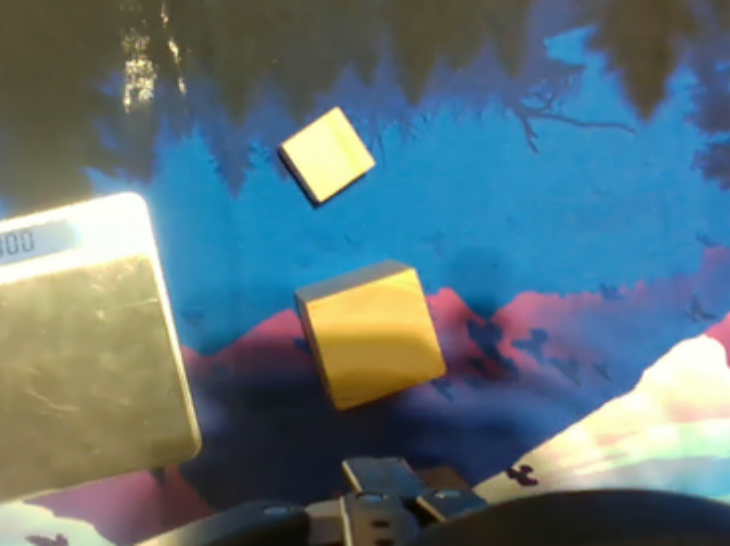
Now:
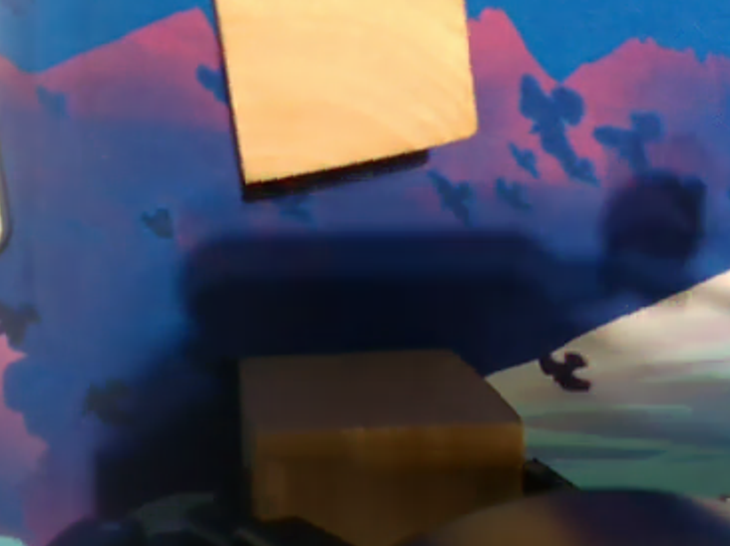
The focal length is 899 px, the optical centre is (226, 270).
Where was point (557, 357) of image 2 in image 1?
[516, 468]
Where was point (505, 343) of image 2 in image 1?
[485, 465]
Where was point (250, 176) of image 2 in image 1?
[337, 406]
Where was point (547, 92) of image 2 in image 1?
[482, 326]
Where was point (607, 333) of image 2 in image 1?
[541, 451]
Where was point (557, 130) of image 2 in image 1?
[491, 345]
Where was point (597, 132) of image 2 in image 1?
[513, 343]
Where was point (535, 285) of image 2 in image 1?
[496, 430]
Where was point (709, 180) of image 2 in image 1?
[579, 359]
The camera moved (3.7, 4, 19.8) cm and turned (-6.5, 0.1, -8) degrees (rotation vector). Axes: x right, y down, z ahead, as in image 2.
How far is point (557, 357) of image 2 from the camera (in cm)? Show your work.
In image 1: (516, 468)
Lens distortion: small
Corrected for the turn = (516, 468) rotated by (6.5, -0.1, 8) degrees = (486, 401)
Shift in x = 486 - 557 = -71 px
Pixels from centre = 486 - 226 = 260 px
Depth = (focal length * move right - pixels from centre * move ahead) / shift = (899 * 3.7 - 260 * 19.8) / (-71) = (3326.3 - 5148) / (-71) = -1821.7 / (-71) = 25.7 cm
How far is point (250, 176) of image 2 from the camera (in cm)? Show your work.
In image 1: (337, 406)
Lens distortion: small
Corrected for the turn = (337, 406) rotated by (6.5, -0.1, 8) degrees = (321, 317)
Shift in y = 317 - 176 = 141 px
Pixels from centre = 317 - 270 = 47 px
Depth = (focal length * move down - pixels from centre * move ahead) / shift = (899 * 4 - 47 * 19.8) / 141 = (3596 - 930.6) / 141 = 2665.4 / 141 = 18.9 cm
